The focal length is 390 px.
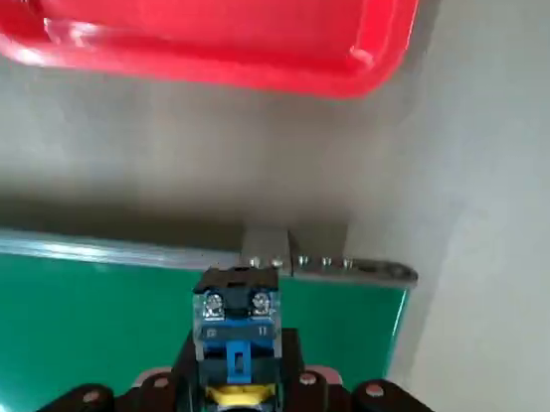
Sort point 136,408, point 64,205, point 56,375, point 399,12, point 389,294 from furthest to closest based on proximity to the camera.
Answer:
point 64,205 > point 56,375 > point 389,294 > point 399,12 > point 136,408

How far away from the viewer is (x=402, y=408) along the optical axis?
0.09 metres

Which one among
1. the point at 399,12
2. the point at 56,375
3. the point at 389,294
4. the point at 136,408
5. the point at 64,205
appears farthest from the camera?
the point at 64,205

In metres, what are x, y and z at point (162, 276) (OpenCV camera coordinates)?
(-0.072, 0.045, 0.243)

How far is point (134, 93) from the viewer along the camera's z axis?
0.877ft

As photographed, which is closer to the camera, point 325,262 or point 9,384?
point 325,262

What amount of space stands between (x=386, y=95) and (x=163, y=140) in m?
0.16

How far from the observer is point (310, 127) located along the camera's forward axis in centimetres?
27.6

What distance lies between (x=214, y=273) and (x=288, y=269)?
0.349 feet

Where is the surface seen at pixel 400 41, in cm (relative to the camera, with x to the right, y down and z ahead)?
(7.3, -9.7, 22.7)

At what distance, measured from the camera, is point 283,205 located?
0.30 metres

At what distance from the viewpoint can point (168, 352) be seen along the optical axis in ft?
0.87

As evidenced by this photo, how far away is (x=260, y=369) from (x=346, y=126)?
7.63 inches

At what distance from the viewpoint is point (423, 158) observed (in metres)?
0.28

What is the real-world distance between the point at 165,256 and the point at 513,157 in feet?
0.84

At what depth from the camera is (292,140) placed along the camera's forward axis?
28.0 centimetres

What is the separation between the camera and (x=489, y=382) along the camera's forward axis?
361 mm

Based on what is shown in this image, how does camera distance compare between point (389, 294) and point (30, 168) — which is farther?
point (30, 168)

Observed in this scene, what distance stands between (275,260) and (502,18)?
8.45 inches

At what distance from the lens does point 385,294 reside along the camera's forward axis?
0.813 feet

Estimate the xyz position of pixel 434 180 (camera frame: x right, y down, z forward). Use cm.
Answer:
(11.9, -1.9, 29.0)

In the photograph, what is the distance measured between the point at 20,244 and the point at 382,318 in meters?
0.24

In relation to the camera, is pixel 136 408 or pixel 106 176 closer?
pixel 136 408
